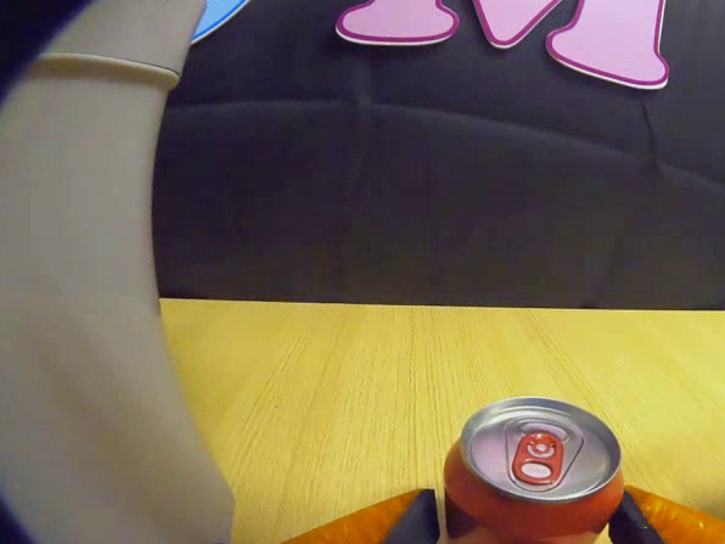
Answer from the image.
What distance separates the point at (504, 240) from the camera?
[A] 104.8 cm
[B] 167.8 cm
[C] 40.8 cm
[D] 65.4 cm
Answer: [C]
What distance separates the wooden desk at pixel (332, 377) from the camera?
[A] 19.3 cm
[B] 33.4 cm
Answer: [B]
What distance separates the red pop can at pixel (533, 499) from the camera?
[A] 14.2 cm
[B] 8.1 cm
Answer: [B]
